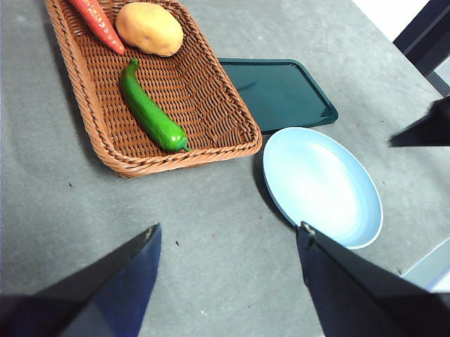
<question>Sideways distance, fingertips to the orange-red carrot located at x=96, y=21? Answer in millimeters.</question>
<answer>left: 165 mm</answer>
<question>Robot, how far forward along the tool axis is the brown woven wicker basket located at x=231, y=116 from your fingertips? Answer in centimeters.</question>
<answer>around 29.4 cm</answer>
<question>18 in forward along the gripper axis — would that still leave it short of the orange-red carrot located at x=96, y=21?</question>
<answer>no</answer>
